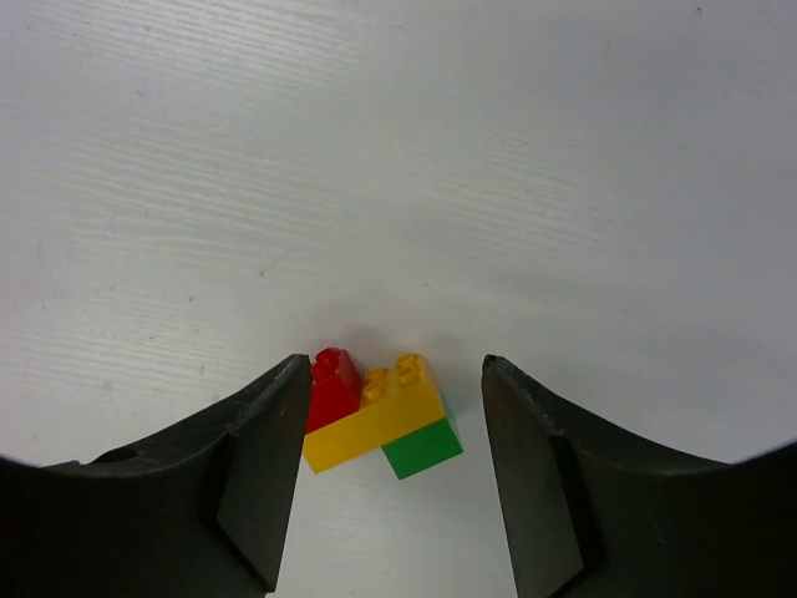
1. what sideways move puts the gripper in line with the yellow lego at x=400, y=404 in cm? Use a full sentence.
In the left-right direction, the yellow lego at x=400, y=404 is displaced from the claw by 0.2 centimetres right.
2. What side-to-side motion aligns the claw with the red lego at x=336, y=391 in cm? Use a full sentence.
The left/right displacement of the red lego at x=336, y=391 relative to the tool tip is 2.4 centimetres left.
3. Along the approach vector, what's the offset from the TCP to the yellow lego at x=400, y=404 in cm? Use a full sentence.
The approach depth from the fingertips to the yellow lego at x=400, y=404 is about 1.8 centimetres.
